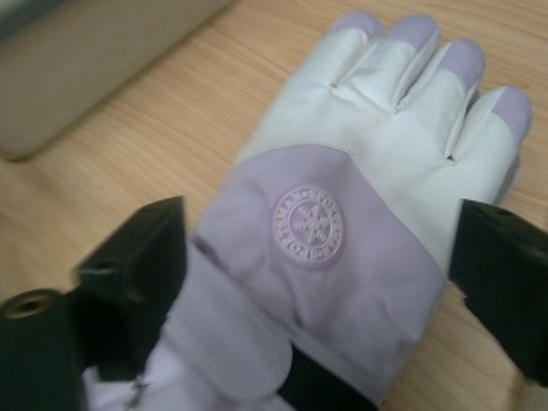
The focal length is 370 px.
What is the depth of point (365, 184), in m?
0.141
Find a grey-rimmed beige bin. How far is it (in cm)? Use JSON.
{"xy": [26, 59], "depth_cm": 22.4}
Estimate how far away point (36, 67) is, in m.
0.232
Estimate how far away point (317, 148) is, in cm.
14.3
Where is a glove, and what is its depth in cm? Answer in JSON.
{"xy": [321, 240], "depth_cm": 12.9}
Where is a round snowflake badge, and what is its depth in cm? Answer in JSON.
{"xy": [305, 214], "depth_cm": 13.2}
